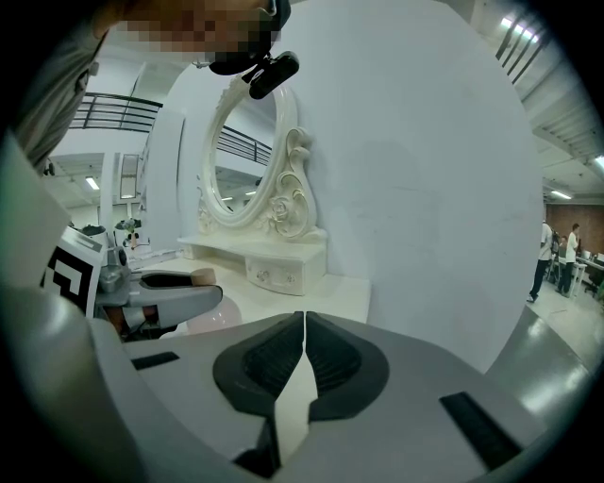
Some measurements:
Question: How big is the depth gap between the spot at pixel (244,239) and the spot at pixel (398,283) in mm?
Answer: Depth-wise, the spot at pixel (244,239) exceeds the spot at pixel (398,283) by 196 mm.

Question: How far is the spot at pixel (285,139) away from the spot at pixel (398,283) in mm?
Answer: The Euclidean distance from the spot at pixel (285,139) to the spot at pixel (398,283) measures 504 mm.

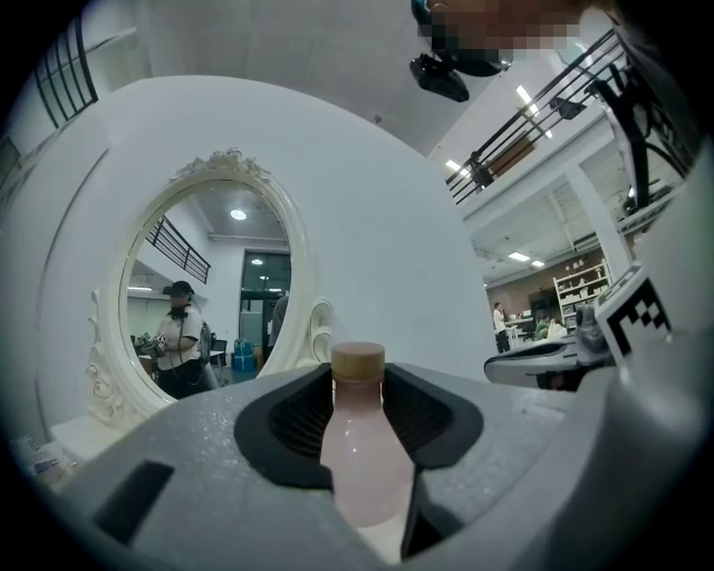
Question: How big is the depth gap between the spot at pixel (462,277) and the spot at pixel (260,398) in mm?
Answer: Depth-wise, the spot at pixel (462,277) exceeds the spot at pixel (260,398) by 496 mm.

Question: How far is the spot at pixel (415,338) away from the spot at pixel (462,277) in mm?
Answer: The Euclidean distance from the spot at pixel (415,338) to the spot at pixel (462,277) measures 309 mm.

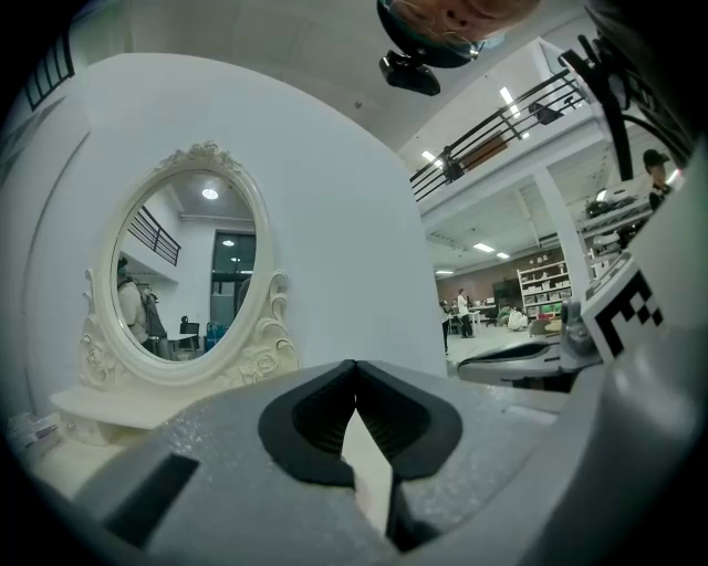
Question: How big is the depth gap between the spot at pixel (276,226) and the spot at pixel (382,429) in mm?
Answer: Depth-wise, the spot at pixel (276,226) exceeds the spot at pixel (382,429) by 364 mm.

Question: How far is the spot at pixel (377,418) away from the spot at pixel (382,429) in mm?
Answer: The Euclidean distance from the spot at pixel (377,418) to the spot at pixel (382,429) measures 7 mm.

